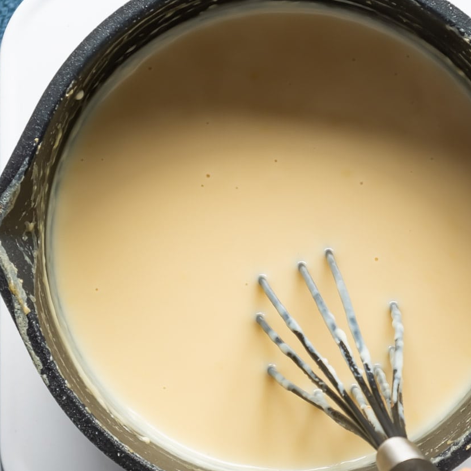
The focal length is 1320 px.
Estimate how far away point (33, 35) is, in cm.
47.4
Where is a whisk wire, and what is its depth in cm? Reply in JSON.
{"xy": [368, 378], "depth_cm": 45.2}
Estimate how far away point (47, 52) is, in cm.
47.4
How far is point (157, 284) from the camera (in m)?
0.479
